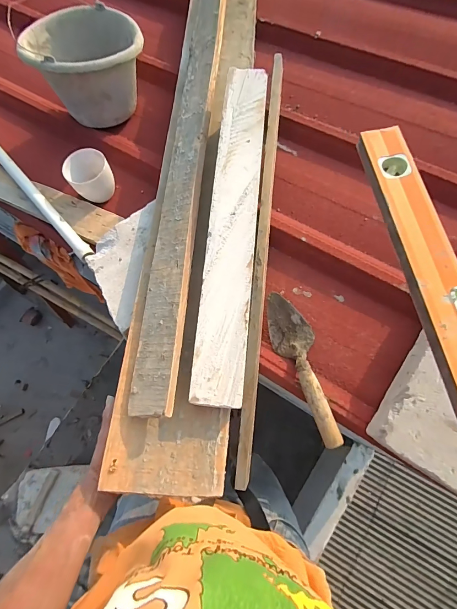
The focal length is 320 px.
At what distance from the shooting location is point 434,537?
2.736 ft

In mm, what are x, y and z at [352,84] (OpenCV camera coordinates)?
(302, -538, 773)

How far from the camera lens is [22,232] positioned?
144.9 centimetres

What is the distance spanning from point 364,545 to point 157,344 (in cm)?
94.3

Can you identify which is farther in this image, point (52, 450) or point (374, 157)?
point (52, 450)

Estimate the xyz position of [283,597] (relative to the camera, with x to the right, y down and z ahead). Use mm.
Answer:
(44, 234, 253)

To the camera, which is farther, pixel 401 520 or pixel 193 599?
pixel 401 520

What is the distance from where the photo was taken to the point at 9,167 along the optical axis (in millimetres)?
769

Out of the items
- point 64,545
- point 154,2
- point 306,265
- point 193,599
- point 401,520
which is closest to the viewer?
point 193,599

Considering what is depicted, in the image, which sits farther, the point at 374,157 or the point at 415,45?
the point at 415,45

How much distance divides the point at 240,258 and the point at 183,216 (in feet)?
0.44

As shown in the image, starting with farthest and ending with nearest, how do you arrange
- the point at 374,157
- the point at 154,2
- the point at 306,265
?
the point at 154,2, the point at 306,265, the point at 374,157

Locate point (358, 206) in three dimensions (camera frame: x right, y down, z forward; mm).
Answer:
(275, -206, 667)

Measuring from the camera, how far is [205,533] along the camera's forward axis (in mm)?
320

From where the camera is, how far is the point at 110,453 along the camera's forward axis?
1.472ft

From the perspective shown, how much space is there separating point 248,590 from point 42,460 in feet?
4.36

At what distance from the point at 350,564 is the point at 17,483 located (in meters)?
1.20

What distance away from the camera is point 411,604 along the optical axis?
0.82m

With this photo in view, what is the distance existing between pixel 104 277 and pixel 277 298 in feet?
1.07

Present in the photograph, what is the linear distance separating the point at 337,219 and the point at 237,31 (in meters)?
0.58

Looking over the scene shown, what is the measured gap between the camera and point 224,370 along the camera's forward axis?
17.66 inches

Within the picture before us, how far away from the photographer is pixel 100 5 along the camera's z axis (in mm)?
739

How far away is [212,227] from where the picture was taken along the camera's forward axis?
19.94 inches
